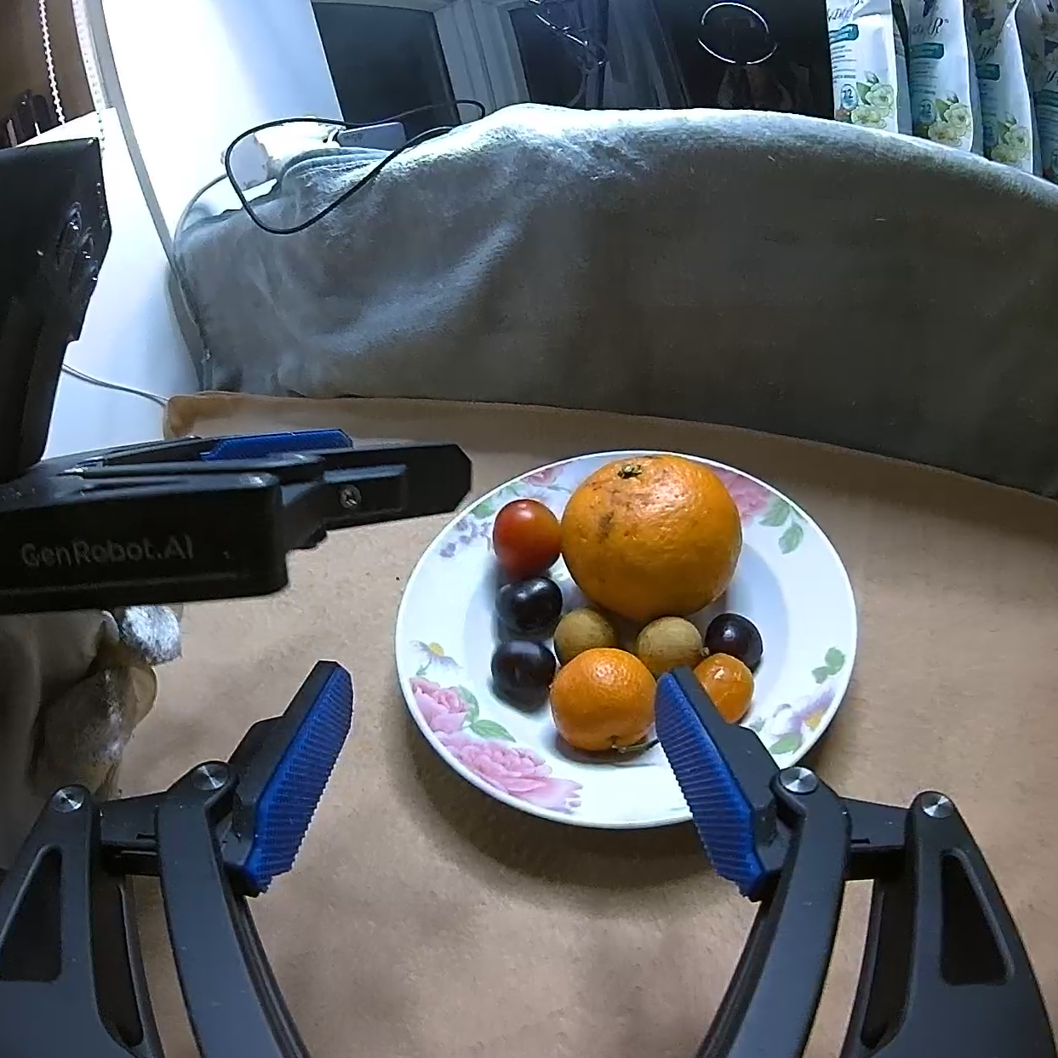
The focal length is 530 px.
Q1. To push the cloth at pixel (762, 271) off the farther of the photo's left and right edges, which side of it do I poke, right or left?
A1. right

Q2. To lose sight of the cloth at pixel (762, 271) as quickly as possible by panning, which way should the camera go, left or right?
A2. left

